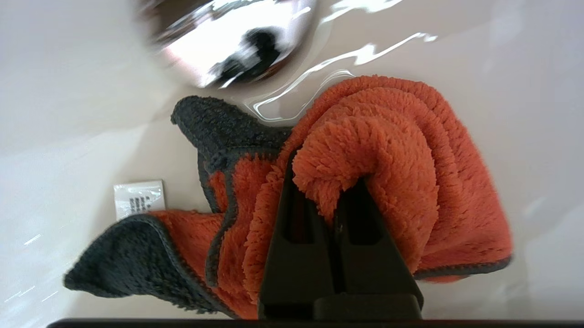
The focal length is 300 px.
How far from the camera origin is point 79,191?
0.533 ft

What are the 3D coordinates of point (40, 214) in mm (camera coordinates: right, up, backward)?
(-141, -25, -166)

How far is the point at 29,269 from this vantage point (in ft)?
0.557

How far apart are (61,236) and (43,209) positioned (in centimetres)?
1.8

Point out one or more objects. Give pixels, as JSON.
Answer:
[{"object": "small white care label", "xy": [138, 197]}, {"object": "towel", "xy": [388, 150]}, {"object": "round chrome drain plug", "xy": [232, 41]}]

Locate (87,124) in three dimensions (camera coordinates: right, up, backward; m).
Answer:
(-0.108, 0.024, -0.155)

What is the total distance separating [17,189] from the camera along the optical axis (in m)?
0.165

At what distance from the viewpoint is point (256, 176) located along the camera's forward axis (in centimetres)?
13.4

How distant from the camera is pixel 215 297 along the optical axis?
14.2 centimetres

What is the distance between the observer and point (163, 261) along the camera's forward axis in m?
0.149

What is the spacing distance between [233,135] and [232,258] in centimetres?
5.6

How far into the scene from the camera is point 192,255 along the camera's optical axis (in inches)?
5.78

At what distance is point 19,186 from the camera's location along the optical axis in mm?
164

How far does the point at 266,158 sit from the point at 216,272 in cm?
5.6

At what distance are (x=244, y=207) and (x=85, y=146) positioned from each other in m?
0.097
